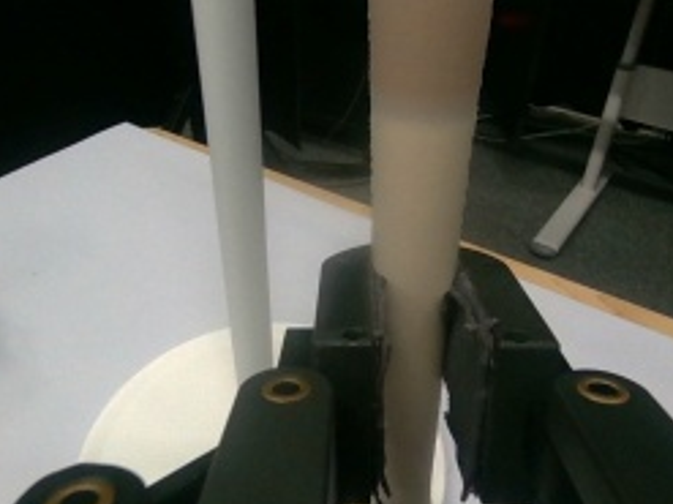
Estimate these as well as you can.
### From the camera, how far is the spatula at [429, 110]? I need it in cm. Leave out the unit.
7.4

### Which of point [303, 232] or point [625, 194] is the shorter distance from the camera?
point [303, 232]

### ok so point [159, 96] and point [96, 287], which one is further away from the camera in this shot
point [159, 96]

### Is point [151, 453] nearer the camera than point [589, 186], or is it the reverse?
point [151, 453]

### Can you tell how far point [418, 371] is from the camera? I need it in cm. Leave out the unit.
9.4

### I want to know how far point [159, 96] is from the spatula at [429, 110]. I need it in cm. Leave out the unit.
152.7

